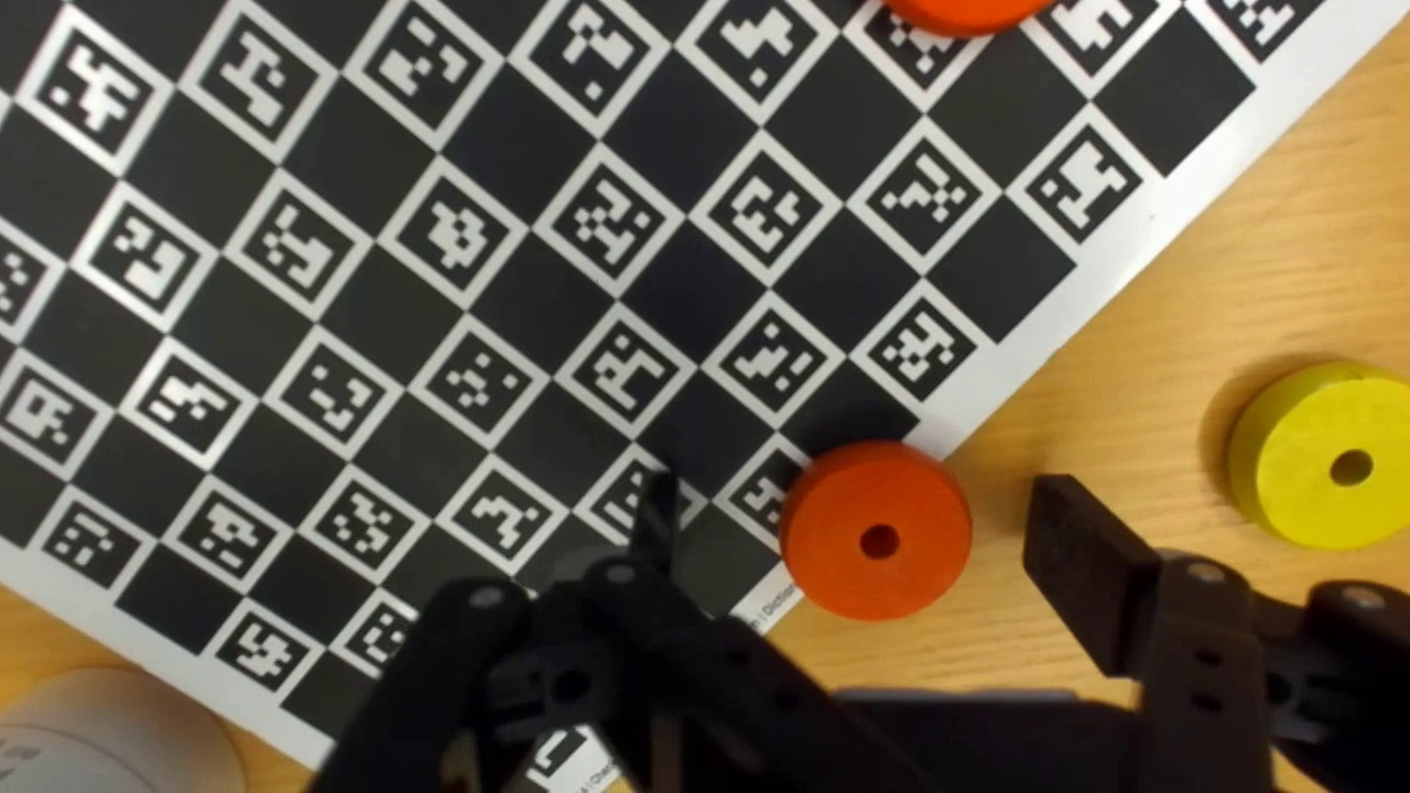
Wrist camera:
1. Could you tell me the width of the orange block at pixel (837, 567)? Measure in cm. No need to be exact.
~4 cm
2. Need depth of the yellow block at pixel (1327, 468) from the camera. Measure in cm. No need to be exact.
~15 cm
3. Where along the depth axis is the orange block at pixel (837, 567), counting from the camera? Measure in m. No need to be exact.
~0.16 m
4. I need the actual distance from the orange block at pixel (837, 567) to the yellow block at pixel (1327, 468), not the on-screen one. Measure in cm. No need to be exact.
~9 cm
